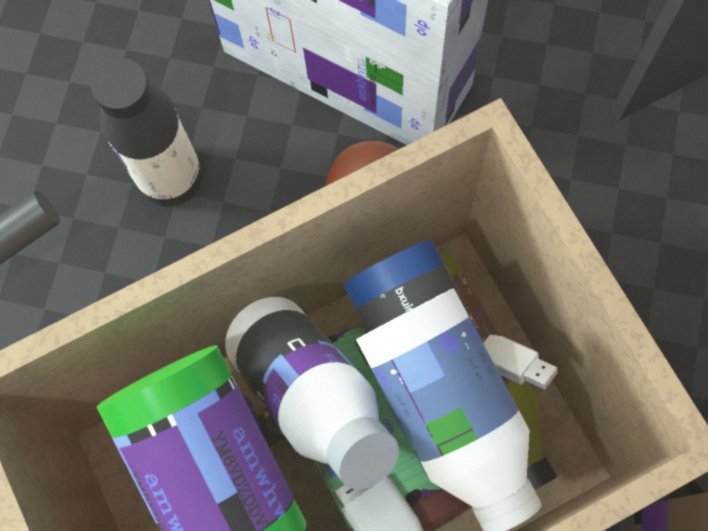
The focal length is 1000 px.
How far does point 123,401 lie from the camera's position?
429mm

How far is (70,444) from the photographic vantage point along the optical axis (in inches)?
23.33

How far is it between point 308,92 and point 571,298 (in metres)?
0.263

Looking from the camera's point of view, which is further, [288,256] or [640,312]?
[640,312]

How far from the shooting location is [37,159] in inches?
26.66

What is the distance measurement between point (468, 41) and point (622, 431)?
0.783 feet

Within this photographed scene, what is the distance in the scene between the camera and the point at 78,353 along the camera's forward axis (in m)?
0.487

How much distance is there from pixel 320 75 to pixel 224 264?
0.689ft

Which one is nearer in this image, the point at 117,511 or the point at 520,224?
the point at 520,224

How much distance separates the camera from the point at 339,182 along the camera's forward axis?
1.591 ft

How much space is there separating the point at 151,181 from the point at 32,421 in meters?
0.167

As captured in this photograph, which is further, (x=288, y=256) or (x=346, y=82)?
(x=346, y=82)

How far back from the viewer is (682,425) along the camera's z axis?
0.448 m

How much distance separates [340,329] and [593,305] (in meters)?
0.202

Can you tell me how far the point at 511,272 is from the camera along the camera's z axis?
0.590m

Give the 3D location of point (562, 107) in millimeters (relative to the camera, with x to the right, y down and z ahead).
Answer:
(141, -107, 677)

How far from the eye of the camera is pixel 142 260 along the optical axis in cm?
65.5

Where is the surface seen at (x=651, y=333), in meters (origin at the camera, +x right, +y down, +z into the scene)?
(0.188, 0.043, 0.632)

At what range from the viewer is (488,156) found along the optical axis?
1.708 ft

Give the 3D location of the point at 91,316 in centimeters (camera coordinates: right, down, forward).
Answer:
(-12.3, 2.4, 46.9)

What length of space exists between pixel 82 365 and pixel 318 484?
0.576 feet
